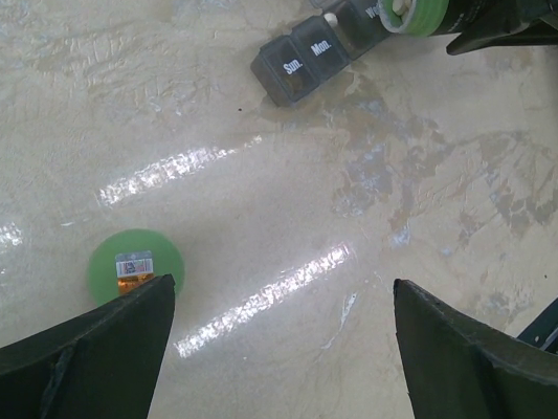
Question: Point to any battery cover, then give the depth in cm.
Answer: battery cover not found

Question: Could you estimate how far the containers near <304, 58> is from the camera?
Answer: about 26.5 centimeters

